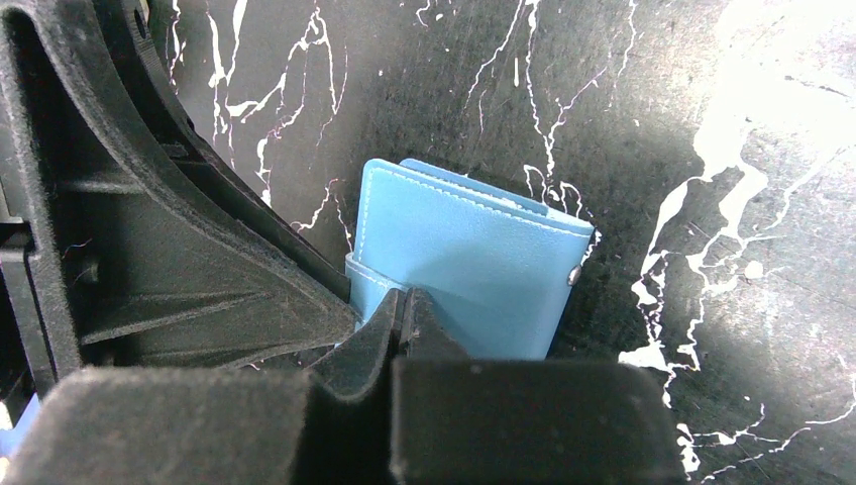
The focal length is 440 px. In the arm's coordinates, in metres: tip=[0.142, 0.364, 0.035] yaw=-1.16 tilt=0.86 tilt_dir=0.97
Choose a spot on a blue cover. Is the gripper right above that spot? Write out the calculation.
Blue cover: at (458, 239)
Spot straight below the gripper: (437, 284)
Error right in the picture ≈ 0.020 m
Error up in the picture ≈ 0.022 m
Picture right, in the arm's axes = (cos(yaw), sin(yaw)) = (cos(-1.16), sin(-1.16)) = (0.399, -0.917)
Picture up, in the arm's axes = (-sin(yaw), cos(yaw)) = (0.917, 0.399)
Move = error right * picture right + error up * picture up = 0.020 * (0.399, -0.917) + 0.022 * (0.917, 0.399) = (0.028, -0.010) m
Target = tip + move = (0.142, 0.364) + (0.028, -0.010) = (0.170, 0.354) m
Length of the move = sqrt(0.028^2 + (-0.010)^2) = 0.030 m
Lined up (within 0.02 m)? 0.030 >= 0.02, so no
